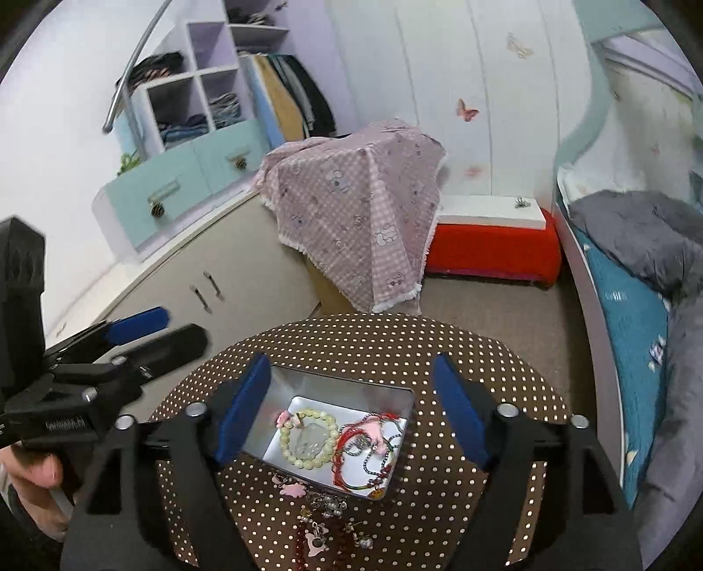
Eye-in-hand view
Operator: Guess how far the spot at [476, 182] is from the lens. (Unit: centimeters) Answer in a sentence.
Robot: The depth is 132.3 centimetres.
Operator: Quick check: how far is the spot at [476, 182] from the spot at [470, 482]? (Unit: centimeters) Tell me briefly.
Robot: Just about 150.0 centimetres.
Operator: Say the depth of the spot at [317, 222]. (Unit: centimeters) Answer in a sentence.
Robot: The spot at [317, 222] sits about 103.8 centimetres away.
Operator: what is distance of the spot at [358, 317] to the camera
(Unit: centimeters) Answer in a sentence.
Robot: The depth is 37.4 centimetres.
